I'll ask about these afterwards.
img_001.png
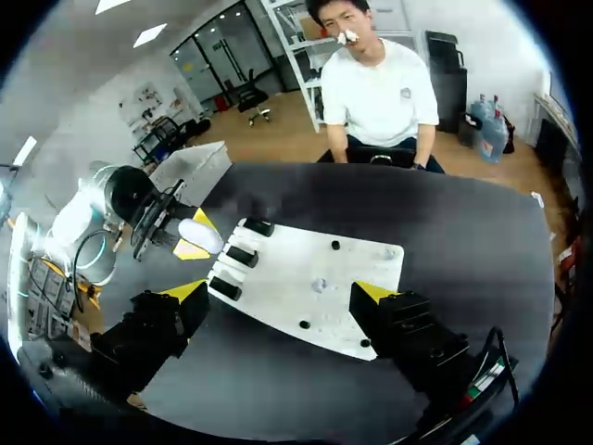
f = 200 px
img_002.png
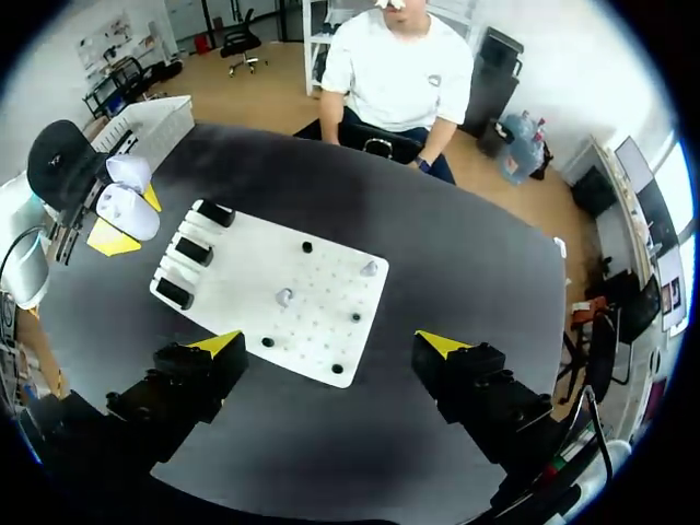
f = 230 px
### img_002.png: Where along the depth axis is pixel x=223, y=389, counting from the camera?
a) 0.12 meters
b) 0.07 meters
b

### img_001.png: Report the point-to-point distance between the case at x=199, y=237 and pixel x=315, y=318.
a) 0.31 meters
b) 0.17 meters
b

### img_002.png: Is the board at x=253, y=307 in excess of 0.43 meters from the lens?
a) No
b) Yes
a

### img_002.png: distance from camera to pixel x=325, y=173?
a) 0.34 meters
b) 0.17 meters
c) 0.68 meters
a

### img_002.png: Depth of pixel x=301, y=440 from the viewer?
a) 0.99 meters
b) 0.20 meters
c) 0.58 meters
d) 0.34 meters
b

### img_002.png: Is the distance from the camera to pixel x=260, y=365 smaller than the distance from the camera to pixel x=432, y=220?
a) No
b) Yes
b

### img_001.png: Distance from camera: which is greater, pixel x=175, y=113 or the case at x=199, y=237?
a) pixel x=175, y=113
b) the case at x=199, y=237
a

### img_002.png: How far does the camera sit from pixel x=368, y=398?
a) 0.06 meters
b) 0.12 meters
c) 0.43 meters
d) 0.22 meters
d

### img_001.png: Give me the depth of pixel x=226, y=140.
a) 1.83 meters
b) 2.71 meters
b

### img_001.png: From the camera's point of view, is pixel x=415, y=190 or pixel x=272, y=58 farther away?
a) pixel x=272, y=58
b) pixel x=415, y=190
a

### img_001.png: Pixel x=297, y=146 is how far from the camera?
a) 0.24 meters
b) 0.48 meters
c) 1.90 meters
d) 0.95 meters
c

